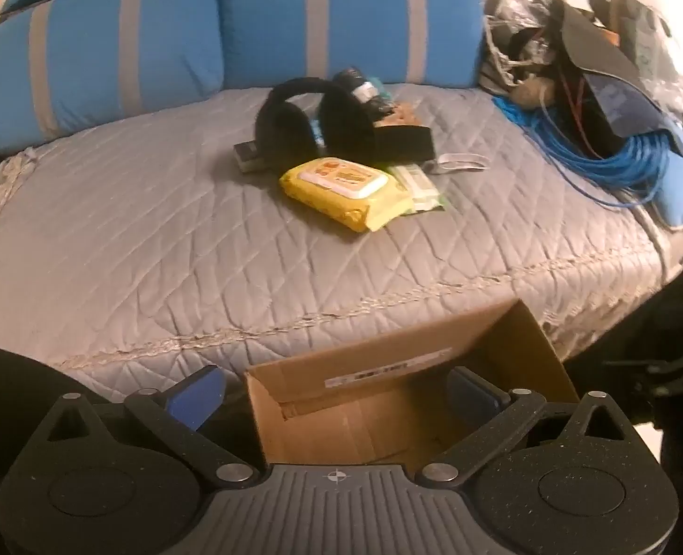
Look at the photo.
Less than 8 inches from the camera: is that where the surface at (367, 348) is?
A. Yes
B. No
B. No
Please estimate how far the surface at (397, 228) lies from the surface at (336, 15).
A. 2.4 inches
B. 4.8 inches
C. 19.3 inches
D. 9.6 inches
C. 19.3 inches
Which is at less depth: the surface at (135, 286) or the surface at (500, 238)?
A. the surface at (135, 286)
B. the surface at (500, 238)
A. the surface at (135, 286)
